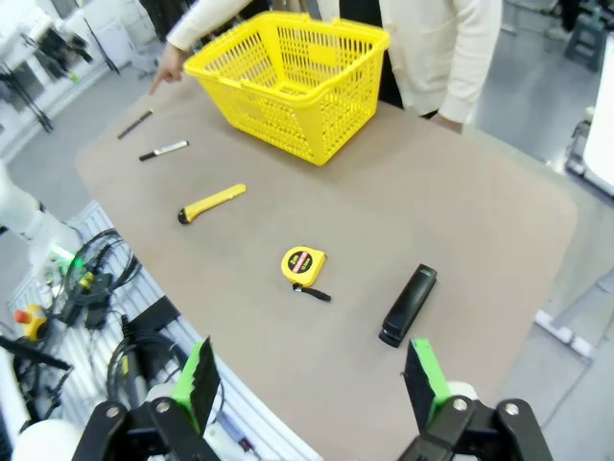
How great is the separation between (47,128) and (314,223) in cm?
411.6

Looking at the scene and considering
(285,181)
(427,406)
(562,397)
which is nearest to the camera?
(427,406)

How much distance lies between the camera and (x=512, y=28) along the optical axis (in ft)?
7.799

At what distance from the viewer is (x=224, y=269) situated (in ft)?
1.893

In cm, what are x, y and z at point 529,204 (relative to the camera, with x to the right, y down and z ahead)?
(38.7, -6.3, 52.2)

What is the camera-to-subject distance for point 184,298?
0.563 meters

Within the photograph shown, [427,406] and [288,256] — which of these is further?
[288,256]

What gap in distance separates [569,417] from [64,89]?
520.9cm

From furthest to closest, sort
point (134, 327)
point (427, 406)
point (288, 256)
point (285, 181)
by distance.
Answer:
point (134, 327) > point (285, 181) > point (288, 256) > point (427, 406)

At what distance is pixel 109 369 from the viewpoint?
0.650 meters

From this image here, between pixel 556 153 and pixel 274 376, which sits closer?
pixel 274 376

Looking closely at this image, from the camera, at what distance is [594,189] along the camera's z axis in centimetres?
147.3

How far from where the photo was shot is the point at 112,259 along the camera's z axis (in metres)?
0.837

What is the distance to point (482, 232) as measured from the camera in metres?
0.516

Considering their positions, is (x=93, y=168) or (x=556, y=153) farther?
(x=556, y=153)

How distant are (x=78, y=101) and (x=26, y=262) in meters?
2.289

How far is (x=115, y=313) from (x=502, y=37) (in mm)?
3299

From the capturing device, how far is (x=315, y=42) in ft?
2.179

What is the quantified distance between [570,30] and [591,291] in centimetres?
307.7

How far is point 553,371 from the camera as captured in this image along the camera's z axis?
3.676ft

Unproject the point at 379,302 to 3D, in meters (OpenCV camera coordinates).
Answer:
(0.105, 0.090, 0.495)

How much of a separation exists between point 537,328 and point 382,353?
1195 mm

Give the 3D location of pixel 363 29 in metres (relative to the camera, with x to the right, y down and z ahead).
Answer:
(0.104, -0.394, 0.565)
